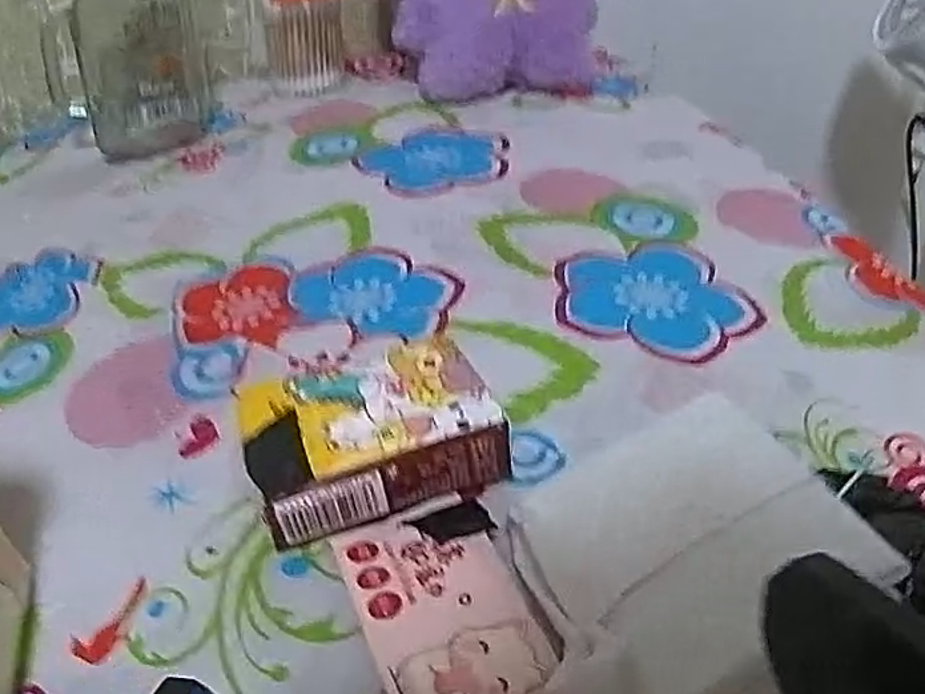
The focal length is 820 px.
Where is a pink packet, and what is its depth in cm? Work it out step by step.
Location: (467, 664)
Edges: (386, 687), (544, 622)
Size in pixels = sqrt((544 - 386)^2 + (687 - 622)^2) = 171 px
Physical size: about 4.0 cm
Distance = focal length * physical size / size in pixels = 820 * 4.0 / 171 = 19.2 cm
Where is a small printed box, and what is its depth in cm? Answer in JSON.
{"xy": [374, 437], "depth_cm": 22.2}
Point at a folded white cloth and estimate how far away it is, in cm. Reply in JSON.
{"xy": [694, 584], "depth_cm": 17.5}
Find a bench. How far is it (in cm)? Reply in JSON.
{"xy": [654, 157], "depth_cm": 41.7}
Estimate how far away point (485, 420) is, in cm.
22.6
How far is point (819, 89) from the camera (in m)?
0.722
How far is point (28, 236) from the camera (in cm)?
38.2
